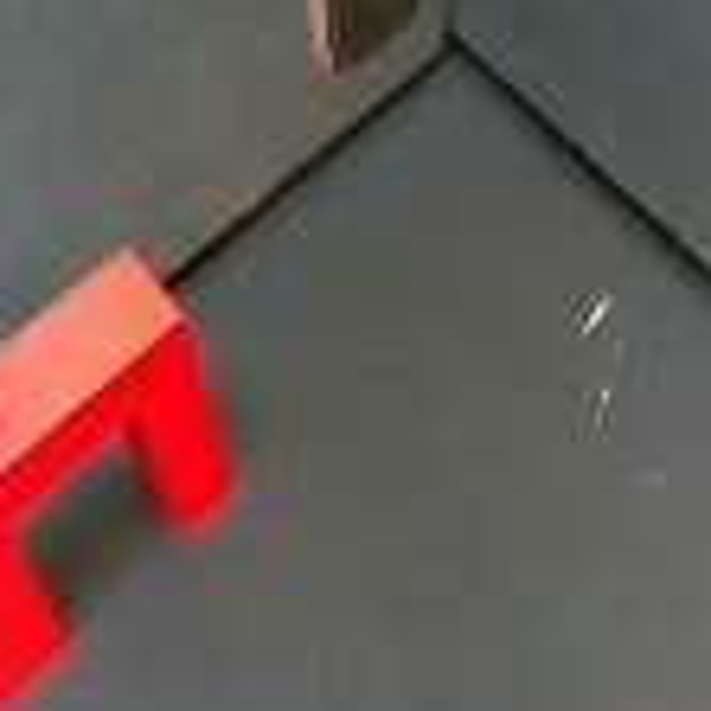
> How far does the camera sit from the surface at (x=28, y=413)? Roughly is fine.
Its depth is about 29 cm.
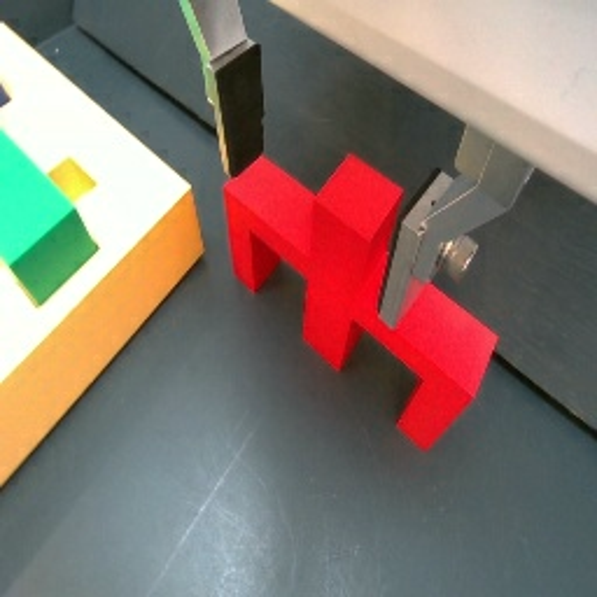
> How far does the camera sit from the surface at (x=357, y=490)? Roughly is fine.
Its depth is about 21 cm.
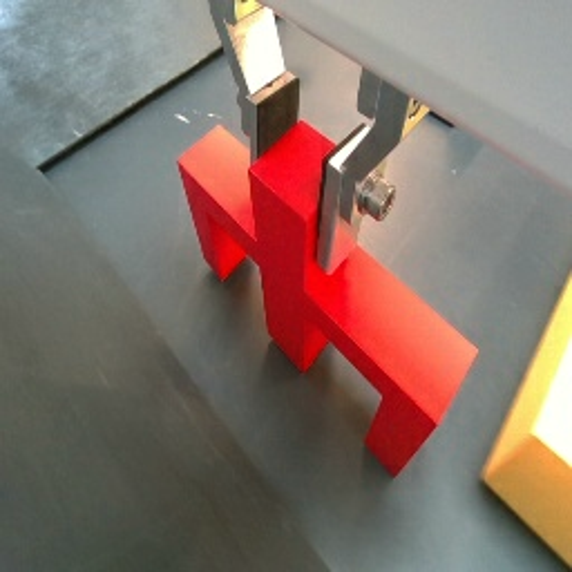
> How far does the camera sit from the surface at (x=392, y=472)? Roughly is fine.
Its depth is about 18 cm.
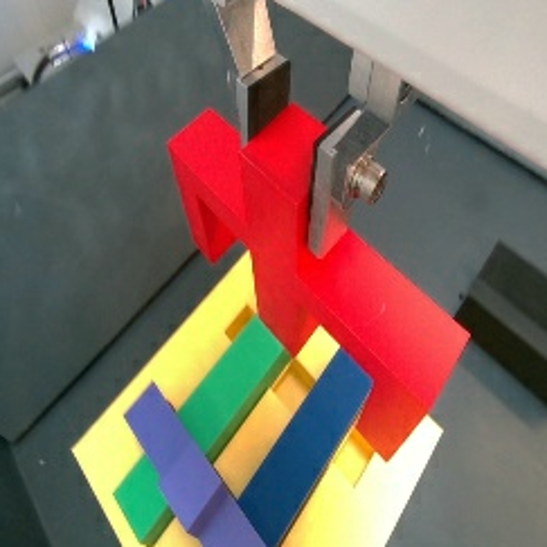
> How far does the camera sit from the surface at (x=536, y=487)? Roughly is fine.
Its depth is about 33 cm.
